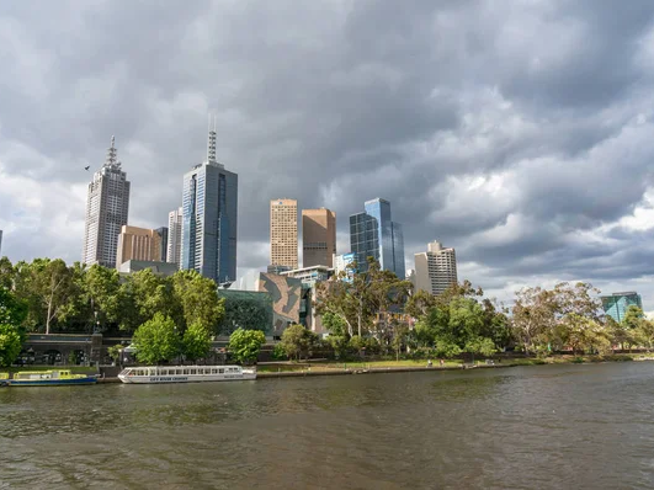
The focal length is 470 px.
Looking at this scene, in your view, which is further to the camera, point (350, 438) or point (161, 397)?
point (161, 397)

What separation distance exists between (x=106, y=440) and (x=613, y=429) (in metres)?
38.7

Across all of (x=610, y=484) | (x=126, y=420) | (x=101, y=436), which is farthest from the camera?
(x=126, y=420)

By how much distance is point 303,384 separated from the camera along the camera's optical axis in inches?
3018

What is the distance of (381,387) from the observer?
72.4 meters

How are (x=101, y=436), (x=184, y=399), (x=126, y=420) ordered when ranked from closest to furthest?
(x=101, y=436) → (x=126, y=420) → (x=184, y=399)

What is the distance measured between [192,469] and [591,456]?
24.0m

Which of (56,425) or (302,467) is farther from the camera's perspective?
(56,425)

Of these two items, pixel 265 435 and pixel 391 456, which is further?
pixel 265 435

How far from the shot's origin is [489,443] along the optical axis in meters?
32.5

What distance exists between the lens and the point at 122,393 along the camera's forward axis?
208ft

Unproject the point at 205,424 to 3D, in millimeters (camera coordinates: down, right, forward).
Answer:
(15256, -10393, 39636)

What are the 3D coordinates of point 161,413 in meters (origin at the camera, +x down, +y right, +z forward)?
(16.57, -16.28, 45.75)

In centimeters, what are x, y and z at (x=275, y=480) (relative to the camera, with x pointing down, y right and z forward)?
(1207, -266, 2395)

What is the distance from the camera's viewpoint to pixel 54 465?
87.8ft

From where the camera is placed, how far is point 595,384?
2905 inches

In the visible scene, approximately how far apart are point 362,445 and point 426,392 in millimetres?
35168

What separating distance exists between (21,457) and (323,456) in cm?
1877

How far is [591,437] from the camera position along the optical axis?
34.5 metres

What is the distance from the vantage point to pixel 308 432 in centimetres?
3593

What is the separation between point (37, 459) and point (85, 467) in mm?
4076

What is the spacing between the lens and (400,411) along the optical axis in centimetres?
4654

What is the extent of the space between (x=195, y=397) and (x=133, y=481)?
3763cm
